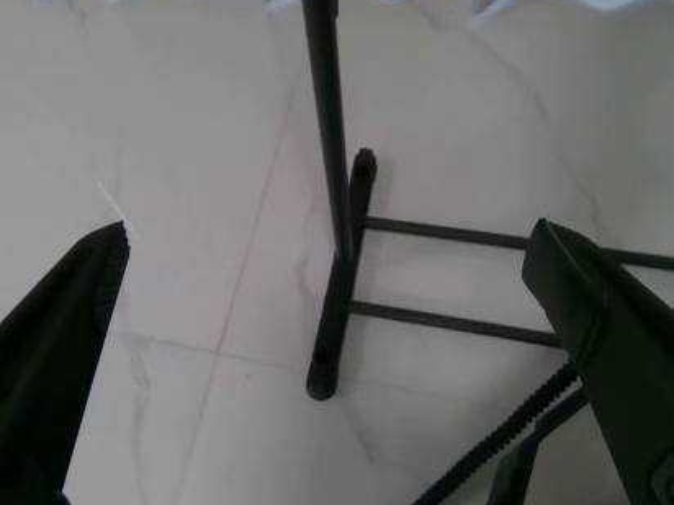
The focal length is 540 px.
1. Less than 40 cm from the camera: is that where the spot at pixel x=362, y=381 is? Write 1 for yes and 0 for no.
0
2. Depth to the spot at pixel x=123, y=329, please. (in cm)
78.2 cm
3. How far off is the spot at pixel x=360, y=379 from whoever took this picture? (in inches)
29.3 in
